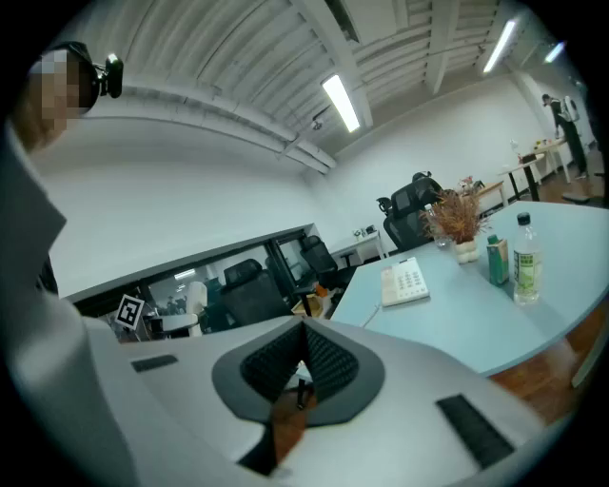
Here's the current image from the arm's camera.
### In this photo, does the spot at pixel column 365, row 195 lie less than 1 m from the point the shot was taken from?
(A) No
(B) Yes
(A) No

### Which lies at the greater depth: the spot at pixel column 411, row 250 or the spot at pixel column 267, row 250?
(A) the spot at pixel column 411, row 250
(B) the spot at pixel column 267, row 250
(B) the spot at pixel column 267, row 250

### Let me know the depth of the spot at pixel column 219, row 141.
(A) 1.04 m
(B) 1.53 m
(B) 1.53 m

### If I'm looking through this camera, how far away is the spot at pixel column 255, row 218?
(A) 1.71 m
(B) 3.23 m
(A) 1.71 m

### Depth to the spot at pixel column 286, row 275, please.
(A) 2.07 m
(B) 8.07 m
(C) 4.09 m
(A) 2.07 m

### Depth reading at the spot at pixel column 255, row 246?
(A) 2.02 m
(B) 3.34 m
(A) 2.02 m

